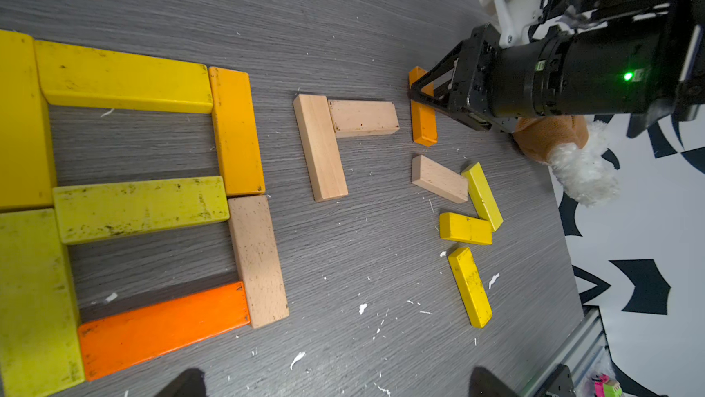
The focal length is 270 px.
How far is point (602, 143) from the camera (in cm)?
50.4
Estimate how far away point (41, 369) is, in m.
0.14
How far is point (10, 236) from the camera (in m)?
0.14
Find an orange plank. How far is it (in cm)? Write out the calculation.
Location: (127, 339)
Edges: (157, 304), (170, 351)
Apparent size = sqrt((170 - 157)**2 + (351 - 304)**2) = 49 px
Physical size ~ 2.8 cm
Depth = focal length * physical size / apparent size = 270 * 2.8 / 49 = 15.4 cm
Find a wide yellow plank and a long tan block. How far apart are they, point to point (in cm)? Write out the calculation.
Wide yellow plank: at (26, 272), depth ~ 14.0 cm
Long tan block: at (312, 112), depth ~ 24.5 cm
Gap in the image plane ~ 18.4 cm
Depth gap = 24.5 - 14.0 = 10.5 cm
Total distance = sqrt(gap in the image plane**2 + depth gap**2) = sqrt(18.4**2 + 10.5**2) = 21.2 cm
